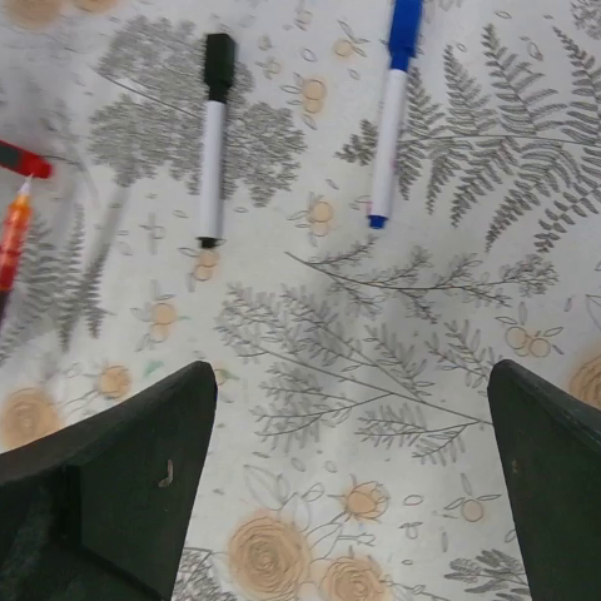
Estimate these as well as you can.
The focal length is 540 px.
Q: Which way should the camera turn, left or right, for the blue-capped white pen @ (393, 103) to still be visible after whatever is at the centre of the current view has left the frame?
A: right
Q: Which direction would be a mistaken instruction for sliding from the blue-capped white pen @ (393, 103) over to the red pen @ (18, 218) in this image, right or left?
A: right
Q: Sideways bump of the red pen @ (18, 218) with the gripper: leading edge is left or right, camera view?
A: left
